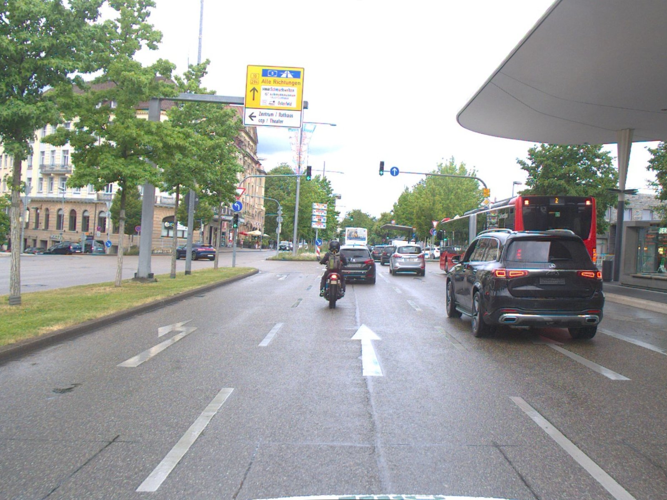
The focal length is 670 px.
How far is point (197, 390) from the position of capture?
7.15 meters

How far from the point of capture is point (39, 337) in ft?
32.3

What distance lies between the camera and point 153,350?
968cm

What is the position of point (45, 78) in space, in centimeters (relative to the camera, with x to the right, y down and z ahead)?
(-574, -325, 1362)

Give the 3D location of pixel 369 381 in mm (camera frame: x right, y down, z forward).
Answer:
(420, 1462, 7835)

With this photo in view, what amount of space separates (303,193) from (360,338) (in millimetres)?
54074

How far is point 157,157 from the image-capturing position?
65.4ft

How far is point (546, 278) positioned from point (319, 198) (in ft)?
220

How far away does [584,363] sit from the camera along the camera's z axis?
905 cm

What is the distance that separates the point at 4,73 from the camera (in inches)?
518

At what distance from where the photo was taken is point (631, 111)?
27.8 metres

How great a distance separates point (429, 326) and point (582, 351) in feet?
11.1

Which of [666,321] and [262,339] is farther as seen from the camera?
[666,321]

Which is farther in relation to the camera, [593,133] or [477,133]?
[477,133]

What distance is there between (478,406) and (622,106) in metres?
23.9

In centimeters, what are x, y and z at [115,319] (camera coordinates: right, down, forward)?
(-398, 121, 1245)

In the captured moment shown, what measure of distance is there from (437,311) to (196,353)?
7.83 metres

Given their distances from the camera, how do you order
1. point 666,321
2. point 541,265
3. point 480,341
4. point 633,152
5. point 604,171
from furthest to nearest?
point 604,171 > point 633,152 > point 666,321 > point 480,341 > point 541,265

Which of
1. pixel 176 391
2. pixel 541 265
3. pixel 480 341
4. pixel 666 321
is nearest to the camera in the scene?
pixel 176 391

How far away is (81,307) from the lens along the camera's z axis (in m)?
14.2

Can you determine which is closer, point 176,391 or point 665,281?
point 176,391

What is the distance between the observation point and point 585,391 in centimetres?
736

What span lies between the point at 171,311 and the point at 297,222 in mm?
47559
